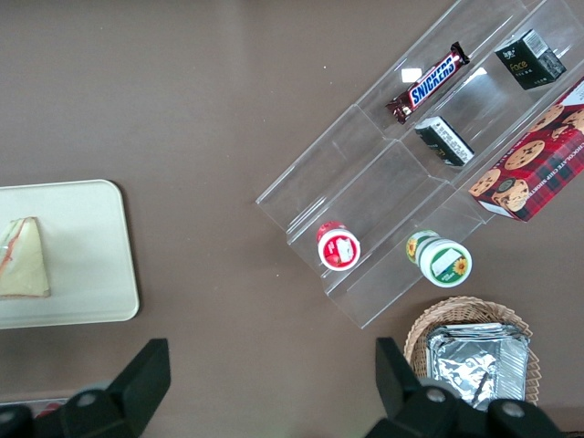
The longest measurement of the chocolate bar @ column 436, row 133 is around 78 mm.
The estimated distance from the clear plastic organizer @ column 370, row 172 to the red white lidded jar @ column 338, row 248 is 227 mm.
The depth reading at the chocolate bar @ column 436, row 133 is 459 mm.
